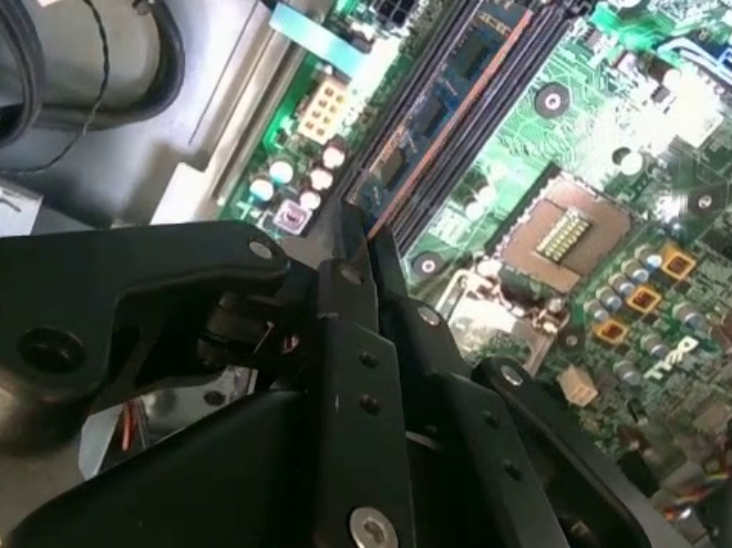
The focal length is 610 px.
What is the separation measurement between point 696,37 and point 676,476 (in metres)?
0.182

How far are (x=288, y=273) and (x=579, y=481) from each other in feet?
0.204

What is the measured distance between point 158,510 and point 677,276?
0.228 m

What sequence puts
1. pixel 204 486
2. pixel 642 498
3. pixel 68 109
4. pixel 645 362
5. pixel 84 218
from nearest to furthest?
1. pixel 204 486
2. pixel 642 498
3. pixel 68 109
4. pixel 84 218
5. pixel 645 362

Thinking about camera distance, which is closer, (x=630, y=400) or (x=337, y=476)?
(x=337, y=476)

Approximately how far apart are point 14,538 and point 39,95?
0.548 ft

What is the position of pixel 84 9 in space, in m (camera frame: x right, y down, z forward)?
(-0.094, -0.088, 0.193)

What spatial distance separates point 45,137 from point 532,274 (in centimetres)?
19.1

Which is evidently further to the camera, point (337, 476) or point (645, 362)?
point (645, 362)

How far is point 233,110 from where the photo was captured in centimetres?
21.4

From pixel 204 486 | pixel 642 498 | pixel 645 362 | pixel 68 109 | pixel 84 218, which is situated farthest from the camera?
pixel 645 362

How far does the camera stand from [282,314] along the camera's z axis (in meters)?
0.110

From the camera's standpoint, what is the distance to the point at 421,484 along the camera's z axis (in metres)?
0.083

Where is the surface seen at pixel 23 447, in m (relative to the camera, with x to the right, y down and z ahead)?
(-0.038, 0.019, 0.065)

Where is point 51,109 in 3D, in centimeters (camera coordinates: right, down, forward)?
(-10.6, -5.5, 19.6)

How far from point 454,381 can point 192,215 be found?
15.9 cm

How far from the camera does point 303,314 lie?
111mm

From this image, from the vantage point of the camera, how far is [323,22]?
0.190 m

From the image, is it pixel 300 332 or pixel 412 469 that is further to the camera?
pixel 300 332

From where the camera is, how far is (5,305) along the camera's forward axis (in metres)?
0.068

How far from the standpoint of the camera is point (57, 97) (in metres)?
0.206

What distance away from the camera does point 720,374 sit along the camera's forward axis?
0.915ft

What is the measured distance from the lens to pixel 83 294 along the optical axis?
0.250 feet
